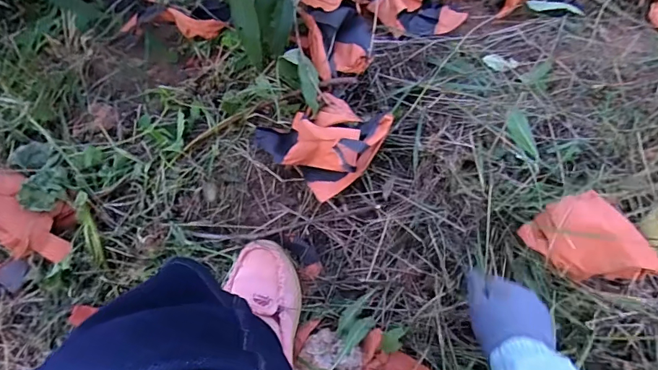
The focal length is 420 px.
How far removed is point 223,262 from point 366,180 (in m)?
0.24

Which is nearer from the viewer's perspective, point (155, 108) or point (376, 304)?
point (376, 304)

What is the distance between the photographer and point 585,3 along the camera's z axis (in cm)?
81.2

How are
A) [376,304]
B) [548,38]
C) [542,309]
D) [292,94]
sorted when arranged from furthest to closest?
[548,38] → [292,94] → [376,304] → [542,309]

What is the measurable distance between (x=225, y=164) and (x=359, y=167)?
0.663ft

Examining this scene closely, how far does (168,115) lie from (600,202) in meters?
0.60

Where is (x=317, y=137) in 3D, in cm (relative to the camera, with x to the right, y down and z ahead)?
(-1.7, -6.7, 59.5)

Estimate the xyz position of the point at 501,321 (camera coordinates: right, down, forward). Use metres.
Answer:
(0.180, 0.142, 0.445)

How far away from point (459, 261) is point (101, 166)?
528mm

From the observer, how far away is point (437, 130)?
0.61m

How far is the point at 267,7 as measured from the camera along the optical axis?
593 mm

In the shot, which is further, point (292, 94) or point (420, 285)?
point (292, 94)

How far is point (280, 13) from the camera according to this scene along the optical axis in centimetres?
59.7

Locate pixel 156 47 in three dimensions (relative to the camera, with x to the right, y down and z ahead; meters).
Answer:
(-0.310, -0.248, 0.755)

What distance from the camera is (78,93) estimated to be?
65.8 centimetres

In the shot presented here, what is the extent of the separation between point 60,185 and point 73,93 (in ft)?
0.50

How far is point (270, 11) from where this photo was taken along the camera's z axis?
1.951ft

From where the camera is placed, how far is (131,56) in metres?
0.75

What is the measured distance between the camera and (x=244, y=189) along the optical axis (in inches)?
24.86

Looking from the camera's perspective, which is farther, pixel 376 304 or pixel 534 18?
pixel 534 18

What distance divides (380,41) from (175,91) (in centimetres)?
36.2

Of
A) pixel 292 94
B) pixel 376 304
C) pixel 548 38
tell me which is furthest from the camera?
pixel 548 38

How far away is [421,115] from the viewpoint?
62.7 cm
